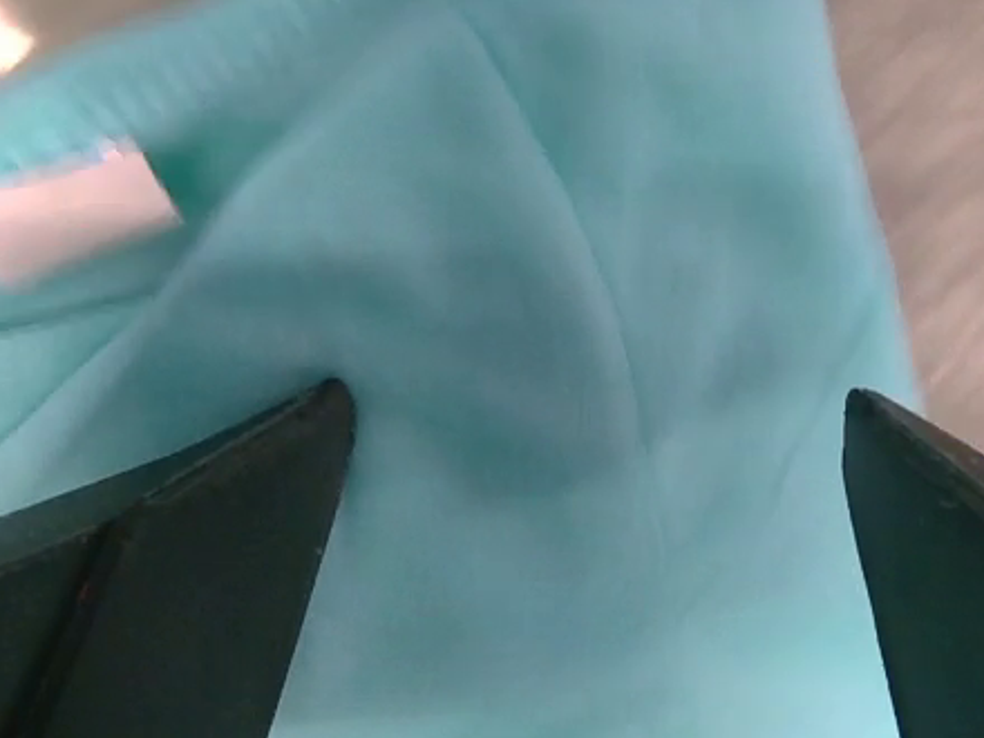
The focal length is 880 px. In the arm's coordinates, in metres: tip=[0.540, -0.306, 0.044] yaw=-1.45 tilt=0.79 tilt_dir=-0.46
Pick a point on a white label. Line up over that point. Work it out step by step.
White label: at (27, 229)
Going straight down, the gripper lands at: (544, 374)
Gap right in the image ≈ -0.079 m
Gap up in the image ≈ 0.032 m
Image right, in the arm's axes = (cos(yaw), sin(yaw)) = (cos(-1.45), sin(-1.45)) = (0.121, -0.993)
Image up, in the arm's axes = (-sin(yaw), cos(yaw)) = (0.993, 0.121)
Move = gap right × image right + gap up × image up = -0.079 × (0.121, -0.993) + 0.032 × (0.993, 0.121) = (0.022, 0.082) m
New position = tip + move = (0.540, -0.306) + (0.022, 0.082) = (0.562, -0.224) m
Distance to move = √(0.022² + 0.082²) = 0.085 m
Lined up already (within 0.02 m)? 0.085 ≥ 0.02, so no
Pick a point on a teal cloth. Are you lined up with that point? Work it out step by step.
Teal cloth: at (499, 148)
Going straight down, the gripper lands at: (544, 374)
Gap right in the image ≈ -0.008 m
Gap up in the image ≈ 0.041 m
Image right, in the arm's axes = (cos(yaw), sin(yaw)) = (cos(-1.45), sin(-1.45)) = (0.121, -0.993)
Image up, in the arm's axes = (-sin(yaw), cos(yaw)) = (0.993, 0.121)
Move = gap right × image right + gap up × image up = -0.008 × (0.121, -0.993) + 0.041 × (0.993, 0.121) = (0.040, 0.013) m
New position = tip + move = (0.540, -0.306) + (0.040, 0.013) = (0.580, -0.293) m
Distance to move = √(0.040² + 0.013²) = 0.042 m
Lined up (within 0.02 m)? 0.042 ≥ 0.02, so no
